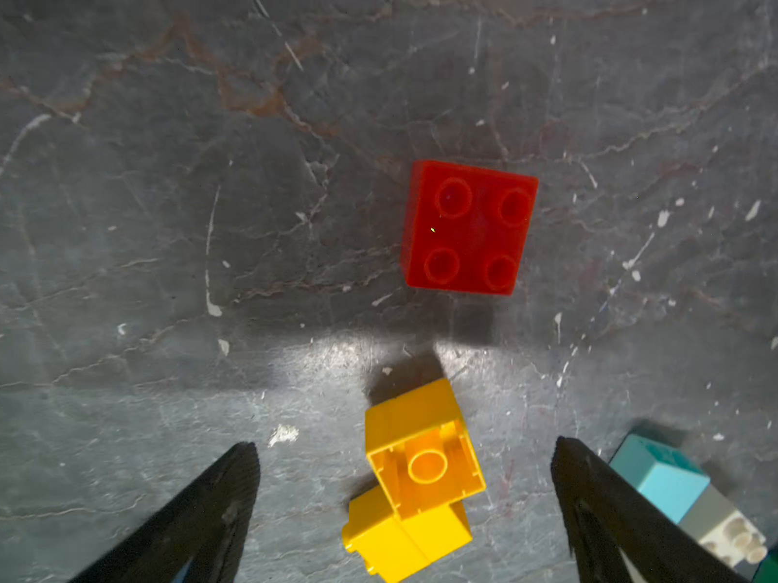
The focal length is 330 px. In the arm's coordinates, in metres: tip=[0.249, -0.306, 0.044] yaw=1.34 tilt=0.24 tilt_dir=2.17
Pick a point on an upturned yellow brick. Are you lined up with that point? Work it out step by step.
Upturned yellow brick: at (423, 454)
Where the gripper would land: (402, 438)
Offset right in the picture ≈ 0.008 m
Offset up in the picture ≈ -0.008 m
Picture right, in the arm's axes = (cos(yaw), sin(yaw)) = (cos(1.34), sin(1.34)) = (0.229, 0.973)
Picture up, in the arm's axes = (-sin(yaw), cos(yaw)) = (-0.973, 0.229)
Move = offset right × picture right + offset up × picture up = 0.008 × (0.229, 0.973) + (-0.008) × (-0.973, 0.229) = (0.010, 0.006) m
Target = tip + move = (0.249, -0.306) + (0.010, 0.006) = (0.259, -0.300) m
Length of the move = √(0.010² + 0.006²) = 0.012 m
Lined up (within 0.02 m)? 0.012 < 0.02, so yes
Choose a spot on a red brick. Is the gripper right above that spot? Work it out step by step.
Red brick: at (468, 227)
Where the gripper would land: (402, 438)
Offset right in the picture ≈ 0.017 m
Offset up in the picture ≈ 0.064 m
Picture right, in the arm's axes = (cos(yaw), sin(yaw)) = (cos(1.34), sin(1.34)) = (0.229, 0.973)
Picture up, in the arm's axes = (-sin(yaw), cos(yaw)) = (-0.973, 0.229)
Move = offset right × picture right + offset up × picture up = 0.017 × (0.229, 0.973) + 0.064 × (-0.973, 0.229) = (-0.058, 0.031) m
Target = tip + move = (0.249, -0.306) + (-0.058, 0.031) = (0.191, -0.275) m
Length of the move = √((-0.058)² + 0.031²) = 0.066 m
Lined up (within 0.02 m)? 0.066 ≥ 0.02, so no
